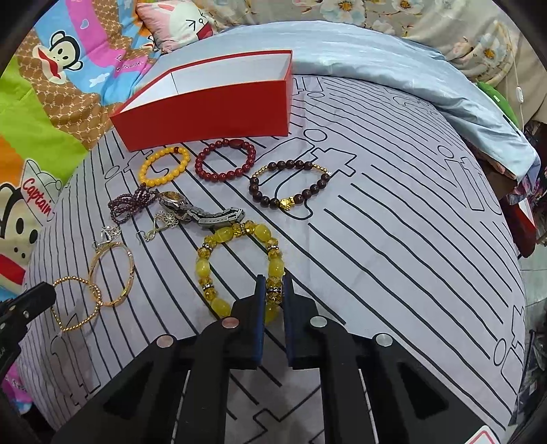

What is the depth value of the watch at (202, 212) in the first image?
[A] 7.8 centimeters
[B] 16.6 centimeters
B
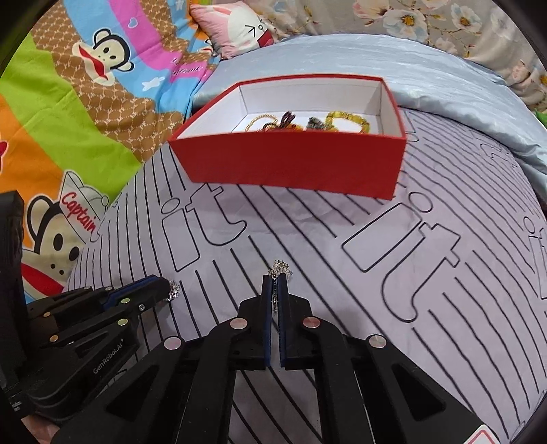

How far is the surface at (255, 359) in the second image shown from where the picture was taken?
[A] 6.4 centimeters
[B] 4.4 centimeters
A
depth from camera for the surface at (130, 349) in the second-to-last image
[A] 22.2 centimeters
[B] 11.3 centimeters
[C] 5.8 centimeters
B
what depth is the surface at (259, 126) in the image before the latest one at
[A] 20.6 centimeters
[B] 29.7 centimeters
A
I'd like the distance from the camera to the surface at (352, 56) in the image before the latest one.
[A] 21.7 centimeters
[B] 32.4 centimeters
B
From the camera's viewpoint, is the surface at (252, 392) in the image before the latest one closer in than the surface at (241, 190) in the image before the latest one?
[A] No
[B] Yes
B
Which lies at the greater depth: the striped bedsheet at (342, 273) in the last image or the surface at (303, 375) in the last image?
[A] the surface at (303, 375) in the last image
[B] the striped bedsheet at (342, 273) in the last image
B
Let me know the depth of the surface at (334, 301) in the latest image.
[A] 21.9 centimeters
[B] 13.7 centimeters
B
